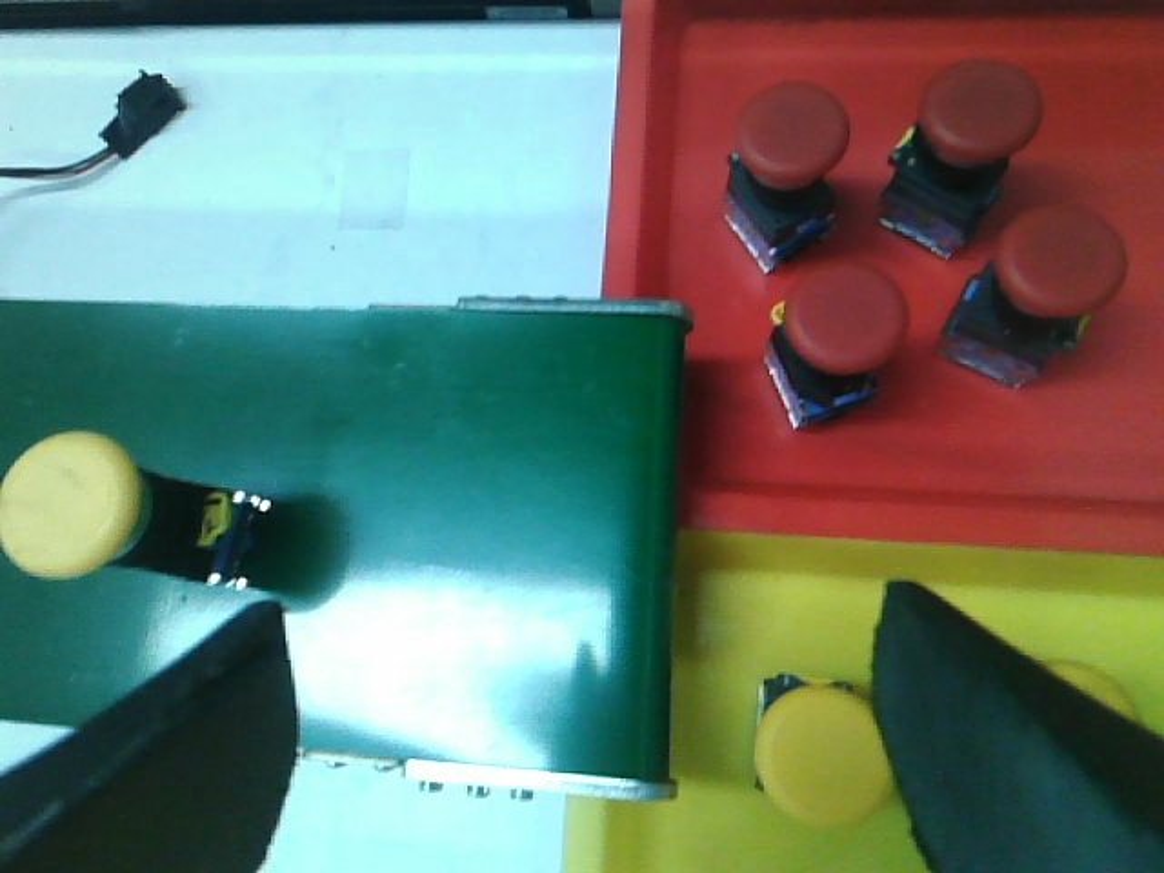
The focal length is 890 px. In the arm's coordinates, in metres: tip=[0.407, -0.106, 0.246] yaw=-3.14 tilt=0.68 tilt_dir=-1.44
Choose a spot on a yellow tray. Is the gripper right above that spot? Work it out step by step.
Yellow tray: at (770, 604)
Going straight down, the gripper lands at: (654, 689)
Gap right in the image ≈ 0.041 m
Gap up in the image ≈ 0.031 m
Image right, in the arm's axes = (cos(yaw), sin(yaw)) = (cos(-3.14), sin(-3.14)) = (-1.000, -0.002)
Image up, in the arm's axes = (-sin(yaw), cos(yaw)) = (0.002, -1.000)
Move = gap right × image right + gap up × image up = 0.041 × (-1.000, -0.002) + 0.031 × (0.002, -1.000) = (-0.041, -0.031) m
New position = tip + move = (0.407, -0.106) + (-0.041, -0.031) = (0.366, -0.137) m
Distance to move = √((-0.041)² + (-0.031)²) = 0.051 m
Lined up (within 0.02 m)? 0.051 ≥ 0.02, so no
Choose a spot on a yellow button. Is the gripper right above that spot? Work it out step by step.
Yellow button: at (70, 491)
Going straight down, the gripper lands at: (654, 689)
Gap right in the image ≈ -0.139 m
Gap up in the image ≈ 0.048 m
Image right, in the arm's axes = (cos(yaw), sin(yaw)) = (cos(-3.14), sin(-3.14)) = (-1.000, -0.002)
Image up, in the arm's axes = (-sin(yaw), cos(yaw)) = (0.002, -1.000)
Move = gap right × image right + gap up × image up = -0.139 × (-1.000, -0.002) + 0.048 × (0.002, -1.000) = (0.139, -0.048) m
New position = tip + move = (0.407, -0.106) + (0.139, -0.048) = (0.546, -0.154) m
Distance to move = √(0.139² + (-0.048)²) = 0.147 m
Lined up (within 0.02 m)? 0.147 ≥ 0.02, so no
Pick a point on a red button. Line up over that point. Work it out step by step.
Red button: at (793, 126)
Going straight down, the gripper lands at: (654, 689)
Gap right in the image ≈ 0.055 m
Gap up in the image ≈ 0.182 m
Image right, in the arm's axes = (cos(yaw), sin(yaw)) = (cos(-3.14), sin(-3.14)) = (-1.000, -0.002)
Image up, in the arm's axes = (-sin(yaw), cos(yaw)) = (0.002, -1.000)
Move = gap right × image right + gap up × image up = 0.055 × (-1.000, -0.002) + 0.182 × (0.002, -1.000) = (-0.055, -0.182) m
New position = tip + move = (0.407, -0.106) + (-0.055, -0.182) = (0.352, -0.288) m
Distance to move = √((-0.055)² + (-0.182)²) = 0.190 m
Lined up before moving (within 0.02 m)? 0.190 ≥ 0.02, so no
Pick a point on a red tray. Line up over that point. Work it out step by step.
Red tray: at (955, 459)
Going straight down, the gripper lands at: (654, 689)
Gap right in the image ≈ 0.114 m
Gap up in the image ≈ 0.084 m
Image right, in the arm's axes = (cos(yaw), sin(yaw)) = (cos(-3.14), sin(-3.14)) = (-1.000, -0.002)
Image up, in the arm's axes = (-sin(yaw), cos(yaw)) = (0.002, -1.000)
Move = gap right × image right + gap up × image up = 0.114 × (-1.000, -0.002) + 0.084 × (0.002, -1.000) = (-0.114, -0.084) m
New position = tip + move = (0.407, -0.106) + (-0.114, -0.084) = (0.293, -0.190) m
Distance to move = √((-0.114)² + (-0.084)²) = 0.142 m
Lined up before moving (within 0.02 m)? 0.142 ≥ 0.02, so no
